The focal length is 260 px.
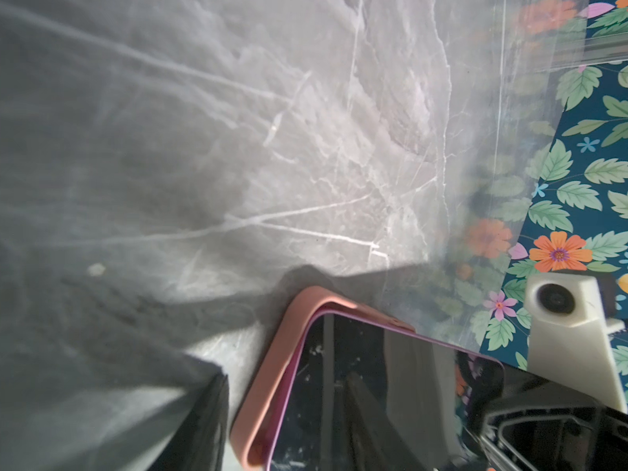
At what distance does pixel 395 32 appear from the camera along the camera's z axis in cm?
11.8

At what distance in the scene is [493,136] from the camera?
0.265m

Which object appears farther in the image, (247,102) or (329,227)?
(329,227)

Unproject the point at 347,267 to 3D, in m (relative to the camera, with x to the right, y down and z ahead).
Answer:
(0.016, 0.015, 0.136)

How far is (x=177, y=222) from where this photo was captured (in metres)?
0.068

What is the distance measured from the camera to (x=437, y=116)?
0.552 ft

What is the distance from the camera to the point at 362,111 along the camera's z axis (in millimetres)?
115

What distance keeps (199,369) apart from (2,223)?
0.063m

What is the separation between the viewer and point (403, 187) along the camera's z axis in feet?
0.520

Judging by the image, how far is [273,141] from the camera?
84 millimetres

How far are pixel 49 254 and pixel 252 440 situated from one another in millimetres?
60

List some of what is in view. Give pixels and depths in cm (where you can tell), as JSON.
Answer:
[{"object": "case", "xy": [280, 354], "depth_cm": 9.8}, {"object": "phone", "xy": [374, 387]}]

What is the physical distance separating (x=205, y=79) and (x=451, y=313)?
1.151 ft

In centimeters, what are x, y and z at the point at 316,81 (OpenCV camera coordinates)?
(0.0, -5.0, 9.2)

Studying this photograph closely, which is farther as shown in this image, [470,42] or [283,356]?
[470,42]

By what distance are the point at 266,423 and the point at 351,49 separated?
0.130 meters

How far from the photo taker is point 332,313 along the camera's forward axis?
0.349 feet

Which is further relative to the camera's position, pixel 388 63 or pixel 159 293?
pixel 388 63
